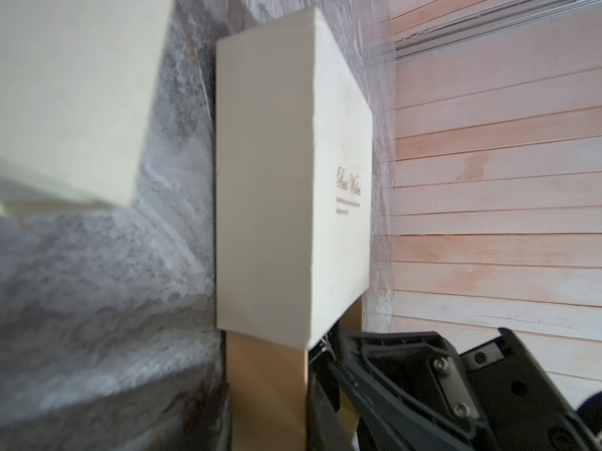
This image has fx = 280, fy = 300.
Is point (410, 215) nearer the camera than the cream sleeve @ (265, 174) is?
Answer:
No
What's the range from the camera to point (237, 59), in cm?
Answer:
Somewhere near 8.9 cm.
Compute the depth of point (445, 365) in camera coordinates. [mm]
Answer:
About 139 mm from the camera.
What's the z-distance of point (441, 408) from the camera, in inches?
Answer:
Estimated at 5.0 in.
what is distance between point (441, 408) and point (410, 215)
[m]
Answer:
About 0.670 m, straight-line.
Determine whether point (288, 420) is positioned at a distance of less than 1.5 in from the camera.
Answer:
No
